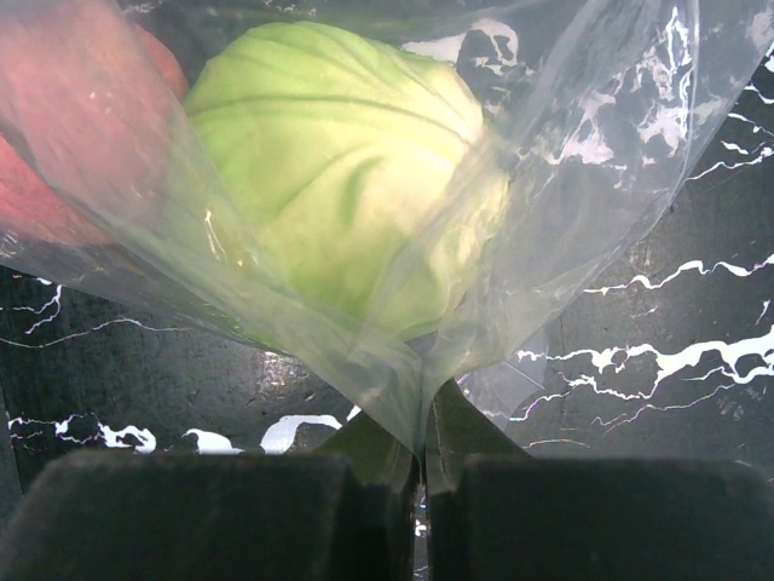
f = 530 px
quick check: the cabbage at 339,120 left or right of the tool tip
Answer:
Left.
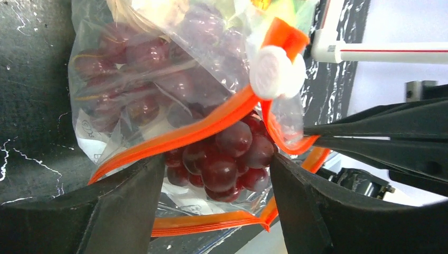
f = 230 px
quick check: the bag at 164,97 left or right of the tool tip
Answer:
Left.
